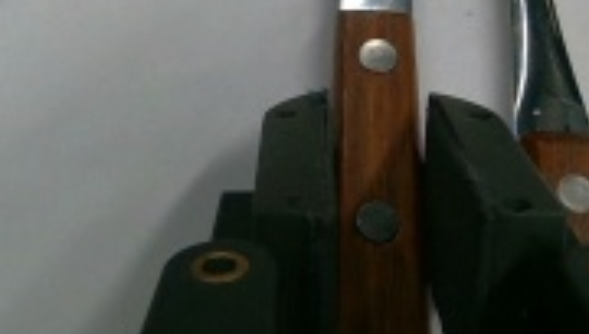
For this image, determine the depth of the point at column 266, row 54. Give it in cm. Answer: Roughly 12.3 cm.
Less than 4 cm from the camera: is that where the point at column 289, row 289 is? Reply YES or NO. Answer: NO.
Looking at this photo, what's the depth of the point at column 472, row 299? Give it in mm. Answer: Depth: 74 mm.
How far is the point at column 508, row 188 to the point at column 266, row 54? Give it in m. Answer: It comes to 0.060 m.
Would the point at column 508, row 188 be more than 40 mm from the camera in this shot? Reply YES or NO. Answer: YES.
